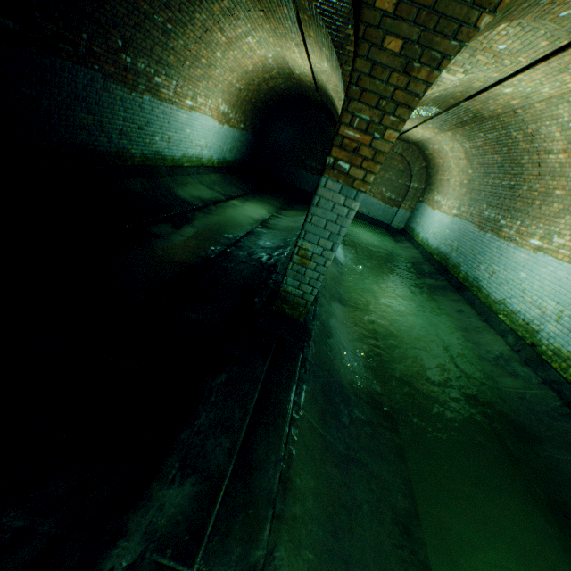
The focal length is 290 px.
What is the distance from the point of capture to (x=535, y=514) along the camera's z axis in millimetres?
3047

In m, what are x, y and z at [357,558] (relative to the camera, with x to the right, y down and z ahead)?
(0.49, 1.86, 1.95)

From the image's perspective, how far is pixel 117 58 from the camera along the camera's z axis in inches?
213

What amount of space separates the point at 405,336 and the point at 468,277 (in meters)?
4.39

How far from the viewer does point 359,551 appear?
1.99 meters

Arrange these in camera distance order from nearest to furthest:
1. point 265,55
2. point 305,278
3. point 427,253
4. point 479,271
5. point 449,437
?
point 305,278 < point 449,437 < point 479,271 < point 265,55 < point 427,253

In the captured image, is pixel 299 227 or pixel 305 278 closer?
pixel 305 278

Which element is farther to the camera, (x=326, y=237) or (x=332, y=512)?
(x=326, y=237)

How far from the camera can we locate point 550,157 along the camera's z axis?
6.29 metres

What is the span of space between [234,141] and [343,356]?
11.8 metres

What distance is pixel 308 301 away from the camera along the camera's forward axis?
10.7 ft

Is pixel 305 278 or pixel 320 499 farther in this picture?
pixel 305 278

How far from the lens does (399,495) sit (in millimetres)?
2527

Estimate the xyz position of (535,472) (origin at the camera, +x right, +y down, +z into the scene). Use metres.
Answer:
(2.99, 2.24, 3.42)

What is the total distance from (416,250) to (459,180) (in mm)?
3176

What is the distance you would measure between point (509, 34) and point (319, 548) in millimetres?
6459

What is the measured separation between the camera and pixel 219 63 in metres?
8.30

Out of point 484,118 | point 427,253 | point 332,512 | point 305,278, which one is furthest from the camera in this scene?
point 427,253

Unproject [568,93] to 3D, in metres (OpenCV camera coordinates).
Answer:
(4.83, -3.28, 4.87)

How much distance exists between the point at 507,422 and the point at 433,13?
194 inches

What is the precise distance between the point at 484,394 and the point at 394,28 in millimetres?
5000

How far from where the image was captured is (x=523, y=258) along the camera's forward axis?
22.2 ft

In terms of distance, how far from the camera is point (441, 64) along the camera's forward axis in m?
2.17
